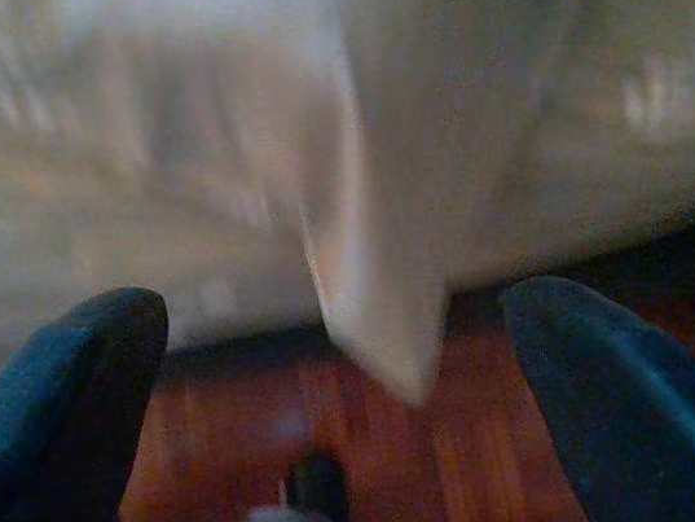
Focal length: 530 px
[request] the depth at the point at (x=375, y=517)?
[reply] 64.1 cm.
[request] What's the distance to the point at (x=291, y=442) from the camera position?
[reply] 65.8 cm.
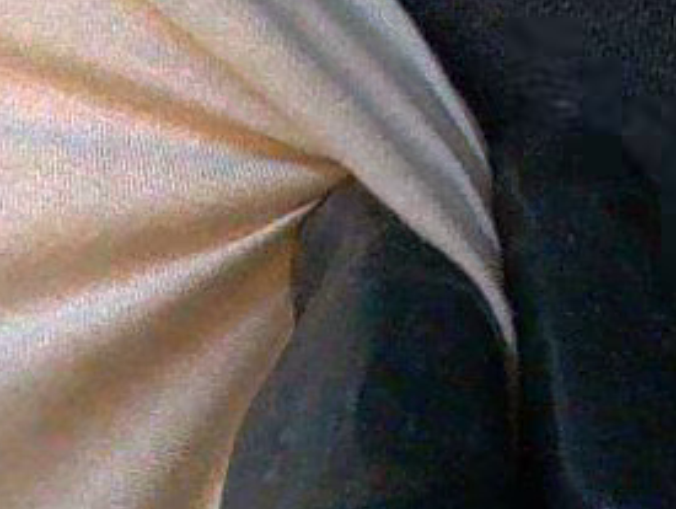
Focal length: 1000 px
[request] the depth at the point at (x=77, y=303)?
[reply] 8.0 cm.
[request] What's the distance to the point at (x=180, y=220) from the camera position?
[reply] 8.8 cm.
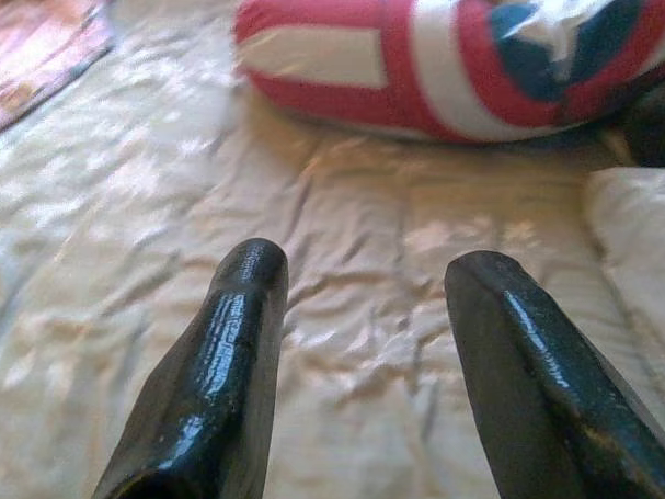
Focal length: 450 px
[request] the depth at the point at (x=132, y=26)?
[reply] 93.0 cm.
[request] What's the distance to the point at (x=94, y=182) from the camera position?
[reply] 59.8 cm.
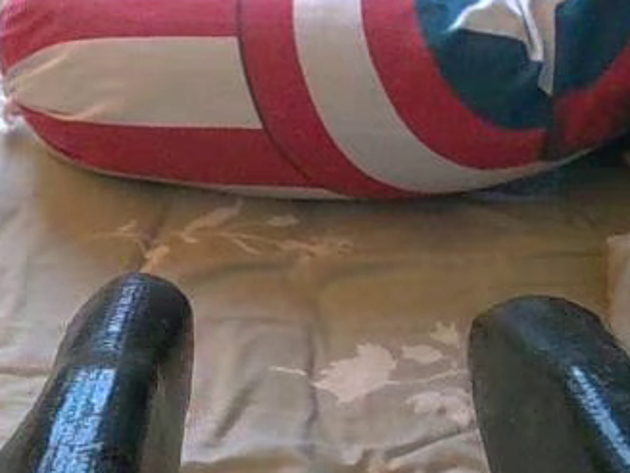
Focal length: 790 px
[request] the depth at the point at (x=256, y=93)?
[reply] 65.5 cm.
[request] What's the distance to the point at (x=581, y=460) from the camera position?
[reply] 7.1 cm.
